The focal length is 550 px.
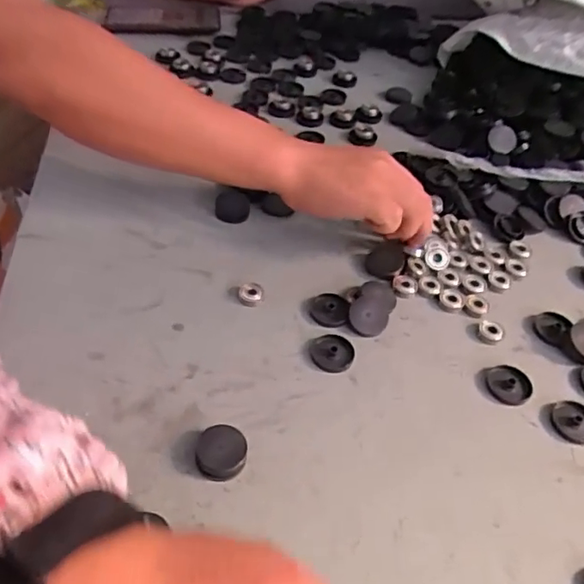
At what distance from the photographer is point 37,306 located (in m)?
0.423

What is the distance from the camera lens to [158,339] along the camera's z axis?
0.421 meters

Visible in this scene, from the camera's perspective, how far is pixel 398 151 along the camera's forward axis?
24.23 inches

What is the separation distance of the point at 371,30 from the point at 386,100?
0.561ft

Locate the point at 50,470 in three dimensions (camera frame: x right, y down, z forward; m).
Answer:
(-0.102, 0.075, 0.228)

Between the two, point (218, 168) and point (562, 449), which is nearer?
point (562, 449)

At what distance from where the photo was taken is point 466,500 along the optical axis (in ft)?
1.187

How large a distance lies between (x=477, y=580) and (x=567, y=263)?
318 millimetres

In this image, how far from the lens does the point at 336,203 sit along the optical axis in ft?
1.512

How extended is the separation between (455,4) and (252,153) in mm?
644

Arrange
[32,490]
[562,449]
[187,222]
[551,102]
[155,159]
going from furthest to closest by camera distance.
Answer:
[551,102], [187,222], [155,159], [562,449], [32,490]

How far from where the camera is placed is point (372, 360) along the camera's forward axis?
0.433 meters

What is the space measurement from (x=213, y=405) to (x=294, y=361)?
7.2 centimetres

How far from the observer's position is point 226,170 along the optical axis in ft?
1.450

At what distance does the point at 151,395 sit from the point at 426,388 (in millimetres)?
205

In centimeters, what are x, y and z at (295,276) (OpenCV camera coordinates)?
(0.2, -1.4, 48.0)

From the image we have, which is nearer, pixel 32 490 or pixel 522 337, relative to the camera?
pixel 32 490

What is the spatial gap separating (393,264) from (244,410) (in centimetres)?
19.5

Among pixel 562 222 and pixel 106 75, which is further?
pixel 562 222

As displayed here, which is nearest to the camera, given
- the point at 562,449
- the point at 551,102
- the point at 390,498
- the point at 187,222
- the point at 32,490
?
the point at 32,490

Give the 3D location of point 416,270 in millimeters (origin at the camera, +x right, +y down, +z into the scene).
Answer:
(110, -19, 491)

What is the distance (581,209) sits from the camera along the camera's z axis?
21.84 inches

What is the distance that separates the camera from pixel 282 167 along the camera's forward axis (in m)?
0.447
